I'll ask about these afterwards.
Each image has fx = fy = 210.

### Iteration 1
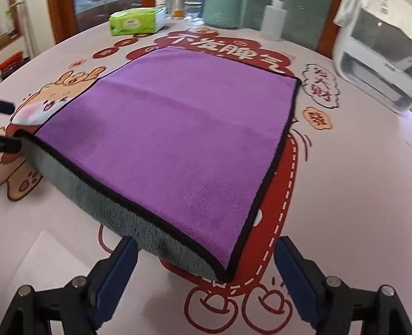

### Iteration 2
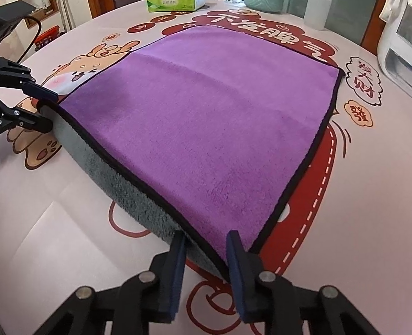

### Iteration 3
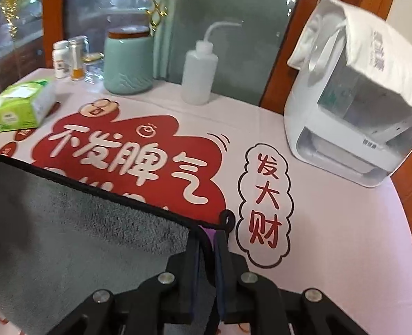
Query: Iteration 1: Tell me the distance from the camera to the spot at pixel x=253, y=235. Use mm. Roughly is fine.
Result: 166
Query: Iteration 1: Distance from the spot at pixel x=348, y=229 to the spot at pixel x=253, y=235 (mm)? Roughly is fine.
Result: 108
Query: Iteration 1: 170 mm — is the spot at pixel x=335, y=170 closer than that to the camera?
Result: no
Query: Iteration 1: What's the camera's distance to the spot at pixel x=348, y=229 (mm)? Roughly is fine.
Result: 174
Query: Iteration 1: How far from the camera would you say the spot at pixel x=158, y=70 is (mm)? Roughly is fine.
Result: 308
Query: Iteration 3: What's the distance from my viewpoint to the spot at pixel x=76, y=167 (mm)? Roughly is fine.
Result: 258
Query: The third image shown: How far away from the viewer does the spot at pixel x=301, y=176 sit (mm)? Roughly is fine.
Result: 333
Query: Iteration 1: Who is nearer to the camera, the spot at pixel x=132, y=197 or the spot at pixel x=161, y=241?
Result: spot at pixel x=161, y=241
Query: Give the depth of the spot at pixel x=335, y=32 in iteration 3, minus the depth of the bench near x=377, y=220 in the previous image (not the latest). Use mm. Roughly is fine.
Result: 47
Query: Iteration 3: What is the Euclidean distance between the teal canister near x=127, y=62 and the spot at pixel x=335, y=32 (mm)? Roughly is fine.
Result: 353
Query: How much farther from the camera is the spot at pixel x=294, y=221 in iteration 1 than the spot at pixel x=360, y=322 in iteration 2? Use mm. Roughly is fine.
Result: 134
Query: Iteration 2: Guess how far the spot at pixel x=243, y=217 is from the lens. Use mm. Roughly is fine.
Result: 148
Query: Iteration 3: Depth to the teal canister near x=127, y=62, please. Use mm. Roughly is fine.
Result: 349
